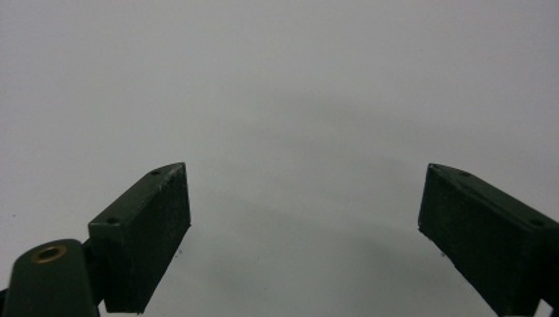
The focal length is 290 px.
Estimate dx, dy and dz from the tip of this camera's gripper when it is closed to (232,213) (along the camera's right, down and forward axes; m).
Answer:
(-0.029, 0.018, 0.013)

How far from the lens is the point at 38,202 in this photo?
129mm

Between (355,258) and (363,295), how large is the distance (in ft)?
0.045

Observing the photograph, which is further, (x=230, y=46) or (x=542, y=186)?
(x=230, y=46)

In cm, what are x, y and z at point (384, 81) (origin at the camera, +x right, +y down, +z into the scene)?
(6.2, -4.5, 16.8)

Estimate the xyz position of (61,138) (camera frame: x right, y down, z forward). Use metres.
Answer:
(-0.113, -0.010, 0.148)

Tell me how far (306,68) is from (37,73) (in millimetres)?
165

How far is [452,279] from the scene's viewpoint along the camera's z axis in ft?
0.362

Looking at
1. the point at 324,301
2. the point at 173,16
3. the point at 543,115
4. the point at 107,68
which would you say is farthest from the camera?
the point at 173,16

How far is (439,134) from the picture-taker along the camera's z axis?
0.148 m

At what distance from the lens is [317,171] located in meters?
0.136

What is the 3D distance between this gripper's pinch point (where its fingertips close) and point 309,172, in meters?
0.024

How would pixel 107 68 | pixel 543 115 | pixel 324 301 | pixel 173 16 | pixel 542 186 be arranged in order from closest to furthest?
pixel 324 301
pixel 542 186
pixel 543 115
pixel 107 68
pixel 173 16

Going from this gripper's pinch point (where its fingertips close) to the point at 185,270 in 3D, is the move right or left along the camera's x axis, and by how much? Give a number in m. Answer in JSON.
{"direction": "left", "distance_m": 0.046}

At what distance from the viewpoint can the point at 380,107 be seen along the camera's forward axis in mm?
158

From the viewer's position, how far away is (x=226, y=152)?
14.2 centimetres

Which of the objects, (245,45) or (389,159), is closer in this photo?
(389,159)

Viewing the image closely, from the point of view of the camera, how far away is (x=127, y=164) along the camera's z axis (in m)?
0.139

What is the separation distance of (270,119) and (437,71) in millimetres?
107

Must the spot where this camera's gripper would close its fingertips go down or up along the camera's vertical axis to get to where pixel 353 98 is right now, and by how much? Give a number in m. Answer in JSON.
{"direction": "up", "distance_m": 0.040}

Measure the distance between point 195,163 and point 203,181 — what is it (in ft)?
0.038

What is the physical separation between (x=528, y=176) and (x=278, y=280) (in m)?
0.126

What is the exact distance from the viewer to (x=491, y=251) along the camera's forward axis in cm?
6.9

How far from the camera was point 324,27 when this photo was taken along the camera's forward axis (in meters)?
0.197

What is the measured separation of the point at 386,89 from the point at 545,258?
0.121 meters

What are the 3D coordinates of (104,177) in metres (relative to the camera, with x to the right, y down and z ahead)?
(-0.083, 0.009, 0.135)
